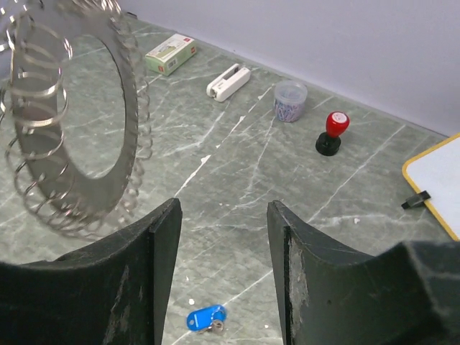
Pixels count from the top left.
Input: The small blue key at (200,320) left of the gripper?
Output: Yep
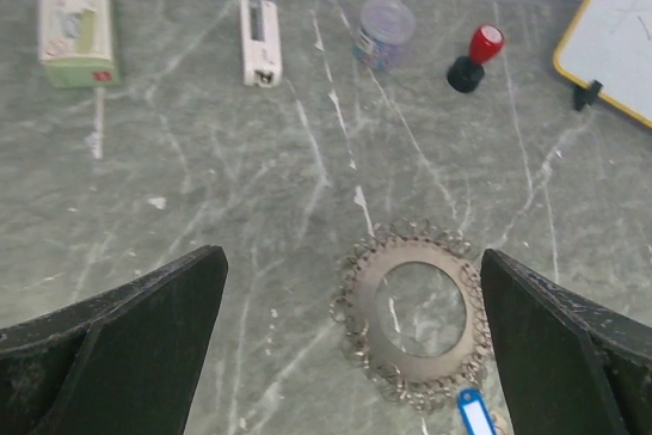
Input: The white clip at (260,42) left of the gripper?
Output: Yep
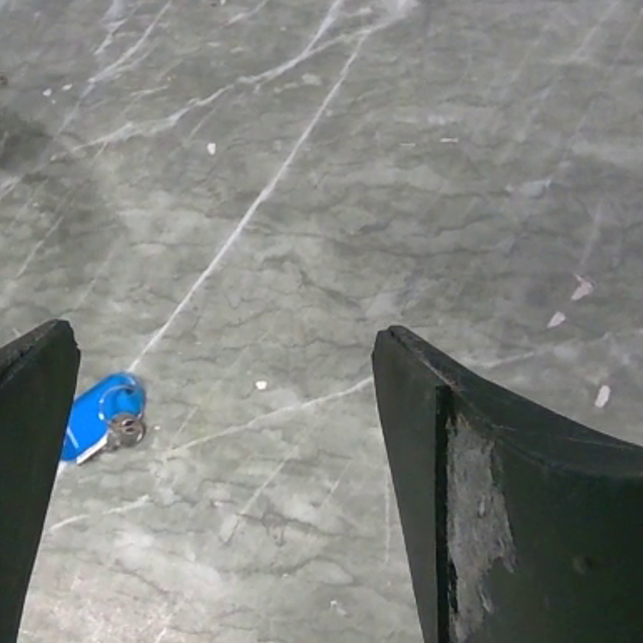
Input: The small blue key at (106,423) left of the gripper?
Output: Yep
